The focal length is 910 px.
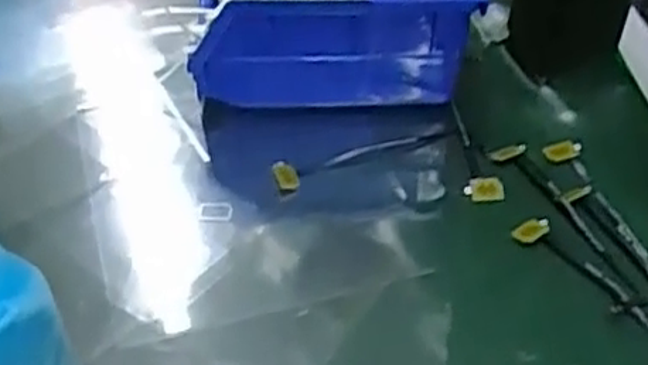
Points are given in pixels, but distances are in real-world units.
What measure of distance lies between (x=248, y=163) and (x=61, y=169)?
0.088 meters

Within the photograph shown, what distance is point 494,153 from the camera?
430 millimetres

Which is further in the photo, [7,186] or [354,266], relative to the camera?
[7,186]

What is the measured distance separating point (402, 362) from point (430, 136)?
136 mm

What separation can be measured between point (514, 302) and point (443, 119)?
0.382ft

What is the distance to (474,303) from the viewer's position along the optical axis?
0.375 metres

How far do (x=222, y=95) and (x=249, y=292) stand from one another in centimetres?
11.5

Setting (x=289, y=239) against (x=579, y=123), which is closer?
(x=289, y=239)

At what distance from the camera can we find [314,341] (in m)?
0.362

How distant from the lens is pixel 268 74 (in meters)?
0.433

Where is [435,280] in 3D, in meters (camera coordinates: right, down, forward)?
(0.047, 0.041, 0.385)

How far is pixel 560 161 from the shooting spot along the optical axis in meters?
0.434

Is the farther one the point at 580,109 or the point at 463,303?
the point at 580,109

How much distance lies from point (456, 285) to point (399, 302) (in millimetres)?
26

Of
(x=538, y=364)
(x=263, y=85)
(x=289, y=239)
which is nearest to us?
(x=538, y=364)

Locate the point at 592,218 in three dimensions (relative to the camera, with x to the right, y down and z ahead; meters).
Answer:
(0.118, 0.016, 0.402)

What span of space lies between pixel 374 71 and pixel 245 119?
69mm

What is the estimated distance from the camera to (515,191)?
422mm

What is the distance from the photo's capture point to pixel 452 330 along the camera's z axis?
1.194 ft

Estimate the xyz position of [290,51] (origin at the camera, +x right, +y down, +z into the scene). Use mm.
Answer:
(-15, -61, 421)

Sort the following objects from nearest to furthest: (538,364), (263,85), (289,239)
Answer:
(538,364) < (289,239) < (263,85)

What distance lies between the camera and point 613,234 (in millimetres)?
396

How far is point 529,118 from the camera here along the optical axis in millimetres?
444
